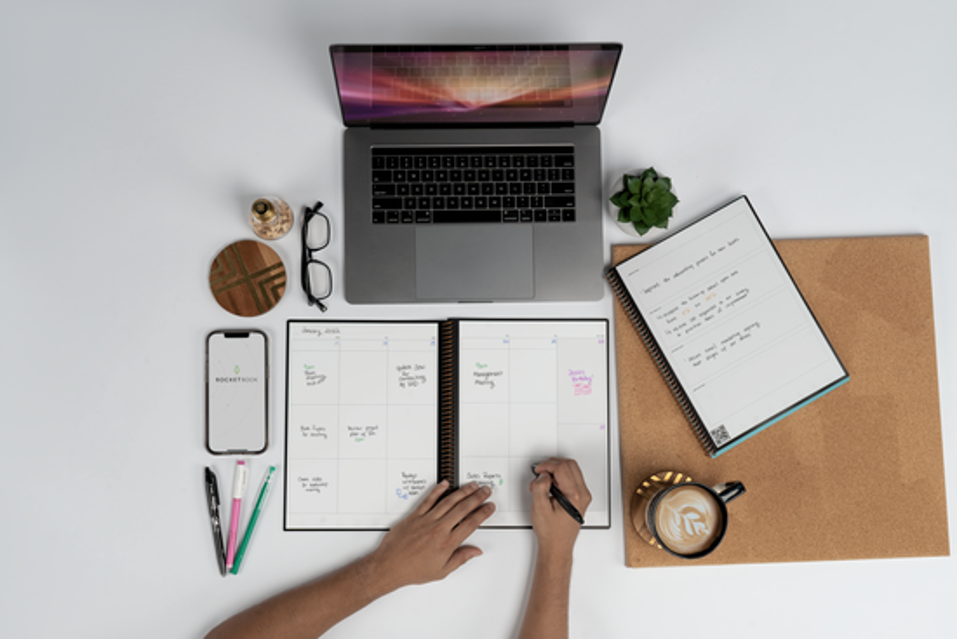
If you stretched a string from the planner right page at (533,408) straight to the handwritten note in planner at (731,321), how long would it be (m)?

About 0.291 meters.

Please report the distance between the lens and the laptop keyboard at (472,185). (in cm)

About 85.5 centimeters.

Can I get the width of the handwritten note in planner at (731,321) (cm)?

About 19.3 centimeters.

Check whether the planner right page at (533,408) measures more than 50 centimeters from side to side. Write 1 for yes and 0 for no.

0

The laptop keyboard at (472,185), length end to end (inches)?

About 10.5 inches.

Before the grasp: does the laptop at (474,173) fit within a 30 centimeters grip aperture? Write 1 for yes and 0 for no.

0

